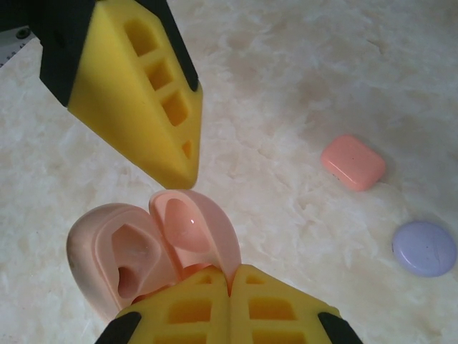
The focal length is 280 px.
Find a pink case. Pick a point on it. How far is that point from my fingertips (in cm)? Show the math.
Where the fingertips would meet: pixel (231, 281), depth ≈ 9.3 cm
Pink case: pixel (127, 252), depth ≈ 7.8 cm
Ahead = object depth − fingertip depth = 7.8 − 9.3 = -1.5 cm
Right of the fingertips ≈ -2.9 cm
Down from the fingertips ≈ -1.4 cm
Distance = √(ahead² + right² + down²) = √((-1.5)² + (-2.9)² + (-1.4)²) = 3.6 cm
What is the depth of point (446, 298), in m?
0.24
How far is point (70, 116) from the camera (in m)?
0.43
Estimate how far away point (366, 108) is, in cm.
31.9
